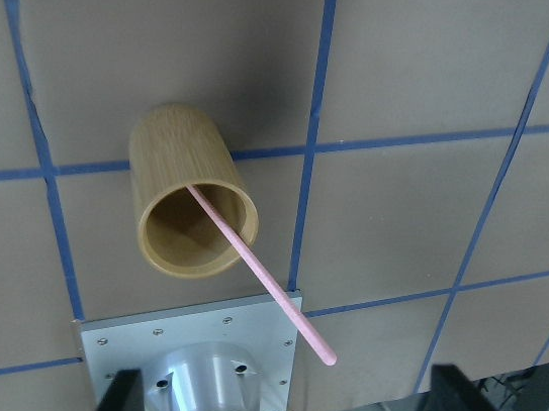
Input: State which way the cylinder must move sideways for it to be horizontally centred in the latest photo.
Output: right
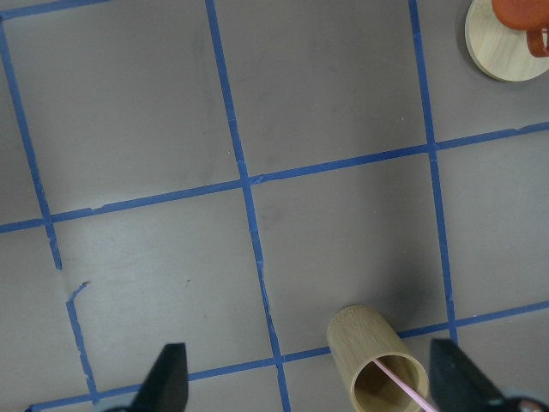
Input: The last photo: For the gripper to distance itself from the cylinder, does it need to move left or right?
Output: left
